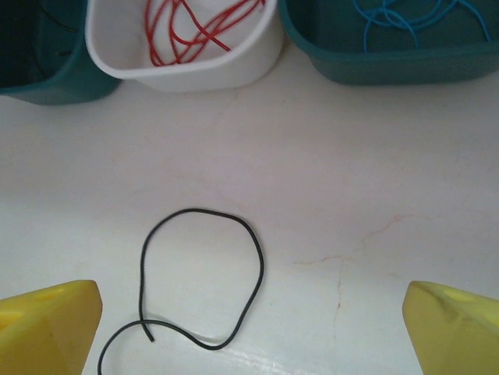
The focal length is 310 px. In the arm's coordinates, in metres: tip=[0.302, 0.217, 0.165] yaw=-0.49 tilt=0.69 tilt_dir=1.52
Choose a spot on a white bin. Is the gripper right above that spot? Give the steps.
White bin: at (196, 74)
Where the gripper would land: (316, 260)
Gap right in the picture ≈ -0.077 m
Gap up in the picture ≈ 0.137 m
Picture right, in the arm's axes = (cos(yaw), sin(yaw)) = (cos(-0.49), sin(-0.49)) = (0.882, -0.471)
Picture up, in the arm's axes = (-sin(yaw), cos(yaw)) = (0.471, 0.882)
Move = gap right × picture right + gap up × picture up = -0.077 × (0.882, -0.471) + 0.137 × (0.471, 0.882) = (-0.003, 0.157) m
Goal = tip + move = (0.302, 0.217) + (-0.003, 0.157) = (0.299, 0.374) m
Distance to move = √((-0.003)² + 0.157²) = 0.157 m
Lined up (within 0.02 m)? 0.157 ≥ 0.02, so no
